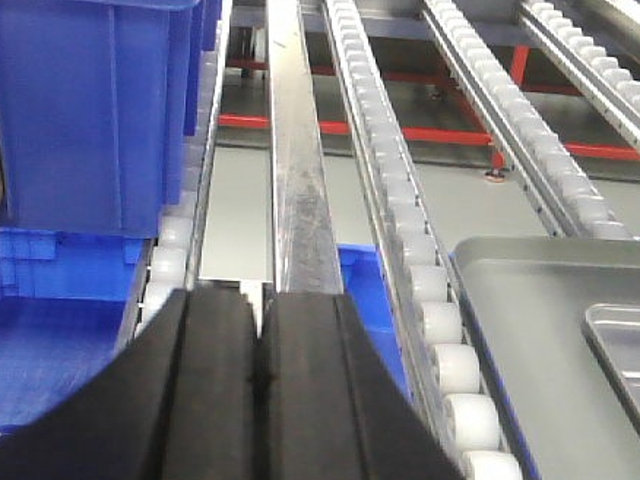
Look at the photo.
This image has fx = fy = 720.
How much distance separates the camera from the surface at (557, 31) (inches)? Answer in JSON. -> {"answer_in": 38.0}
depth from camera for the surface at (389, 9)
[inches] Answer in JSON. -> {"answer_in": 40.8}
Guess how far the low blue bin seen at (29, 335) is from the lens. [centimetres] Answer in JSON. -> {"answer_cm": 111.7}
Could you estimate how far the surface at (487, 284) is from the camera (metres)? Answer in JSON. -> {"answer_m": 0.463}
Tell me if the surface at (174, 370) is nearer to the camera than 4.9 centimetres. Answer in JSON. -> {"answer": false}
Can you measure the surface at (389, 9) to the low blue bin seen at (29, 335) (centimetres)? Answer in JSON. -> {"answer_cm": 74.4}
